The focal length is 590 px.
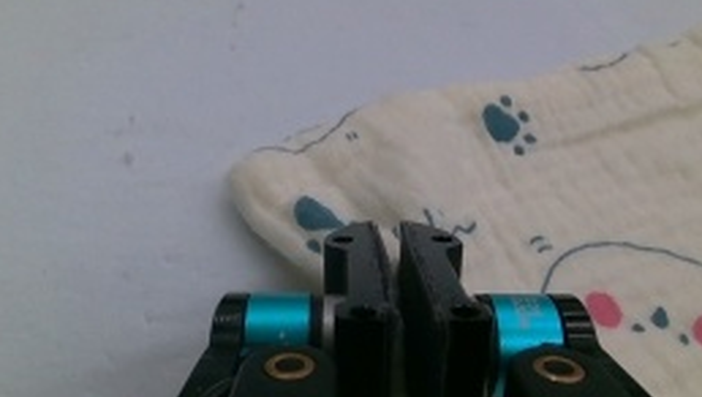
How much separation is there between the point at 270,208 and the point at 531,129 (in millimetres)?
77

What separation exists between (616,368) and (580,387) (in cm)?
1.3

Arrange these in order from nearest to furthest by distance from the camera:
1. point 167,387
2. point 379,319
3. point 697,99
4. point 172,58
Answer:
point 379,319, point 167,387, point 172,58, point 697,99

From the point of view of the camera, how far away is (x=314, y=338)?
0.082m

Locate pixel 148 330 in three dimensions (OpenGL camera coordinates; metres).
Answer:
(-0.039, -0.025, -0.109)

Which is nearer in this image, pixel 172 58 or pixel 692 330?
pixel 692 330

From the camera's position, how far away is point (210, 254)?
0.399 feet

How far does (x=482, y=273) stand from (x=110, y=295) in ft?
0.250

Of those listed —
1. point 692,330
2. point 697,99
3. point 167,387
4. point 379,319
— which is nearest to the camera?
point 379,319

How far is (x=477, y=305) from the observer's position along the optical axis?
79 millimetres

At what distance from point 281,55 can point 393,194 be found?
0.053 m

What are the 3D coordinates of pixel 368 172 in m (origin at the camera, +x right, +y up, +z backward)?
(0.004, 0.006, -0.143)

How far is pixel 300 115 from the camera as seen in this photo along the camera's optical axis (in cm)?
15.1

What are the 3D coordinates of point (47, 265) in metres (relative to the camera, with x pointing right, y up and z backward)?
(-0.060, -0.013, -0.114)

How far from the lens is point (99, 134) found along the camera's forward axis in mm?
136

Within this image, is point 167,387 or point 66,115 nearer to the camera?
point 167,387

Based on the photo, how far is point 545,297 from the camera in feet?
0.285

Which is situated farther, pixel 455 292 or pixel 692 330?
pixel 692 330

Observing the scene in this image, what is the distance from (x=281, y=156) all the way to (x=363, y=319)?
0.231 ft

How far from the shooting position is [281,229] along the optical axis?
12.5cm

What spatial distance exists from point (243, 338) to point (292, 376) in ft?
0.054

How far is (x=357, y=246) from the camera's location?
9.6 centimetres

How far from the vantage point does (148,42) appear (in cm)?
15.8
